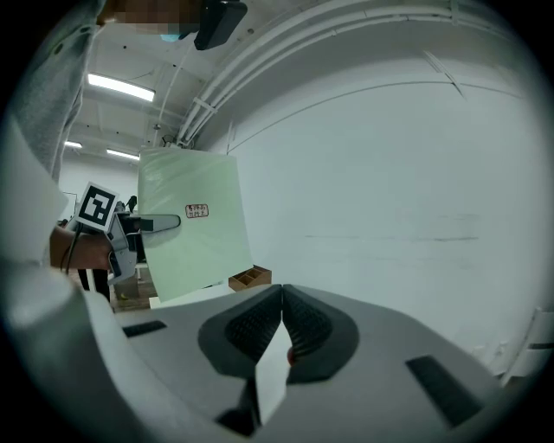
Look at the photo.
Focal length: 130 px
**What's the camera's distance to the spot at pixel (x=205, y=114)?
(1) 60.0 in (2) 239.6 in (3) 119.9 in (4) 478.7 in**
1

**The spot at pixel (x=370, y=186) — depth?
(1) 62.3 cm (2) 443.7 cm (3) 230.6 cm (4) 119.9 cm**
1

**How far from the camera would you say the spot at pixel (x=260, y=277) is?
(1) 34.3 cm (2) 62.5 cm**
2

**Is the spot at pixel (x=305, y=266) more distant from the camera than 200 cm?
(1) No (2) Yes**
1

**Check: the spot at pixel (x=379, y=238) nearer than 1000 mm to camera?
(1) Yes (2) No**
1

